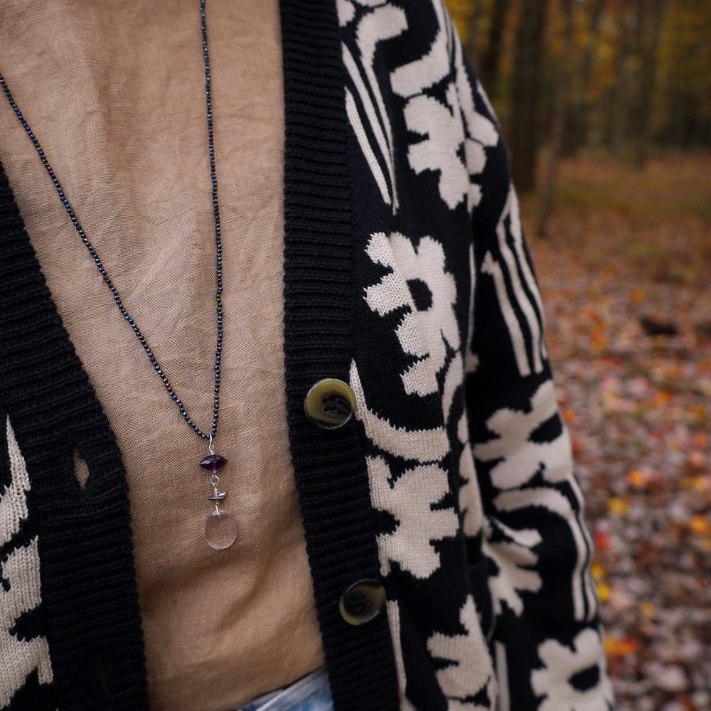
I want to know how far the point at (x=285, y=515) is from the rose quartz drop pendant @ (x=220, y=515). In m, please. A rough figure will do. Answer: 0.03 m
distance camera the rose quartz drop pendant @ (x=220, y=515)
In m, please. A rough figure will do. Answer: 0.46 m
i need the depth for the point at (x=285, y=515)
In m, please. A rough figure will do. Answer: 0.48 m
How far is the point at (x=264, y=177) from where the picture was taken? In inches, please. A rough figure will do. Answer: 20 in
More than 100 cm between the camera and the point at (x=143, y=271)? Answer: nope
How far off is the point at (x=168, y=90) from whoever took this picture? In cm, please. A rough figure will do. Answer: 50 cm
